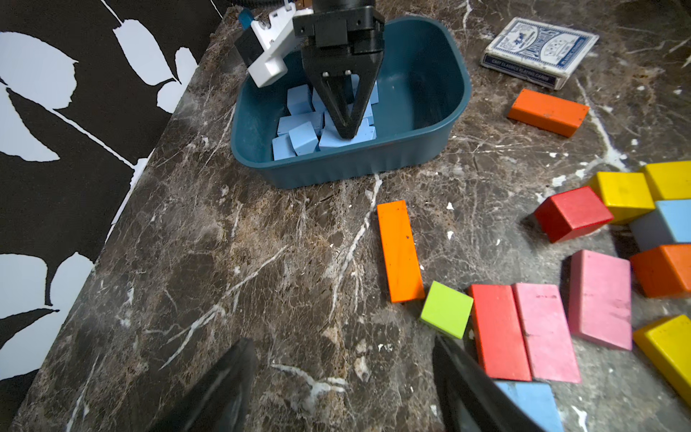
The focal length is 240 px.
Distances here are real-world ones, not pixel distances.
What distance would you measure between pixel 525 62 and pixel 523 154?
106 mm

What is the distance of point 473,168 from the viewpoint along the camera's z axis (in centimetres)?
25.5

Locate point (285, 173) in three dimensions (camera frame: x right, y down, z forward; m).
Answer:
(-0.056, -0.035, 0.253)

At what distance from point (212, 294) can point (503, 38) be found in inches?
17.36

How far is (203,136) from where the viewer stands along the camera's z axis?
38.4cm

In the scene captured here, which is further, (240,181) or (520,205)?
(240,181)

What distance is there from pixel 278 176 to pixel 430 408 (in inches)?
9.13

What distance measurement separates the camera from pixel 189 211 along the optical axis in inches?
12.79

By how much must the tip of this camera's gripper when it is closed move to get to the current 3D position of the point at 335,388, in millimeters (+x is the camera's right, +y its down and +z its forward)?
(-4, 90, 108)

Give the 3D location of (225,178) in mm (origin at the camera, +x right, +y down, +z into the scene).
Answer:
(-157, -40, 334)

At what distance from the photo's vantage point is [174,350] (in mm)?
250

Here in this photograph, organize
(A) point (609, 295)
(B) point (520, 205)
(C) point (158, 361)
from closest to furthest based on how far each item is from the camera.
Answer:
(A) point (609, 295), (B) point (520, 205), (C) point (158, 361)

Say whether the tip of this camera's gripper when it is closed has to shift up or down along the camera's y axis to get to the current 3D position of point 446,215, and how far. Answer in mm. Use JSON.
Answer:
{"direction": "up", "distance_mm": 44}

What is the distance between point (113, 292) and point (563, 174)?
51.4 cm

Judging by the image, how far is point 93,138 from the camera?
1.134ft

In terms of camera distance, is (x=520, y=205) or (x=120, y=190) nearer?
(x=520, y=205)

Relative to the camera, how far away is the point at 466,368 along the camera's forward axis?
0.074 m

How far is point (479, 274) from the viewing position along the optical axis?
0.212 metres

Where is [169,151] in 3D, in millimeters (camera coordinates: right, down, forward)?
(-273, -87, 389)

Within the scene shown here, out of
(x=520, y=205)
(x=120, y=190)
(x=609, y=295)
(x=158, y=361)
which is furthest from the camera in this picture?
(x=120, y=190)

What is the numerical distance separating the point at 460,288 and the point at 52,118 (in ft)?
1.671

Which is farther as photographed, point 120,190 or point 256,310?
point 120,190

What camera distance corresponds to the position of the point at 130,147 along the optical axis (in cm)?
39.2

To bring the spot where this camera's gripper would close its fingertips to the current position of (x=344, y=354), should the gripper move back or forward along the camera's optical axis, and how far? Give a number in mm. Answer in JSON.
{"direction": "forward", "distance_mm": 116}

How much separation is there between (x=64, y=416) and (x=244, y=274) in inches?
8.76

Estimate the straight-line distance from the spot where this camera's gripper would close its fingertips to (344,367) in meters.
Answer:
0.136

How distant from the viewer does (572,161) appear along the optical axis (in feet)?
0.764
